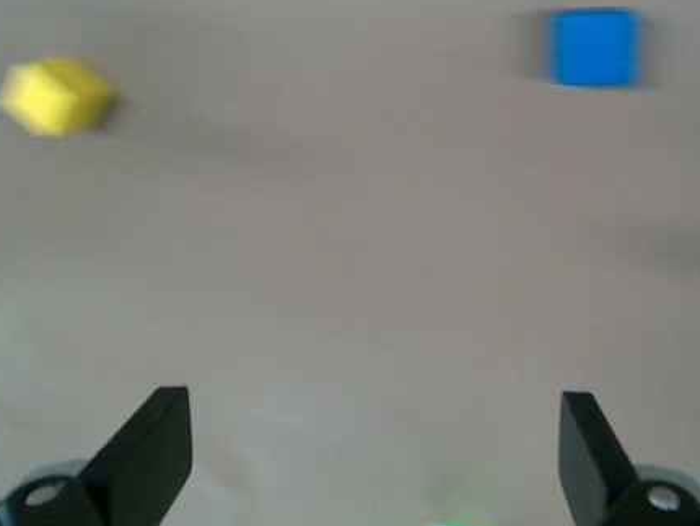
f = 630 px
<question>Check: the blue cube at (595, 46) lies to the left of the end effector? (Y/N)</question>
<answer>N</answer>
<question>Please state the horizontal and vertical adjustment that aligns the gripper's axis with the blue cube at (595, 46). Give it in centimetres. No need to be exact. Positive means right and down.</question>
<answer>[13, -12]</answer>
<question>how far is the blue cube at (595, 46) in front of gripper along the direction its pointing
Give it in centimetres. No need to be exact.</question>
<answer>27</answer>
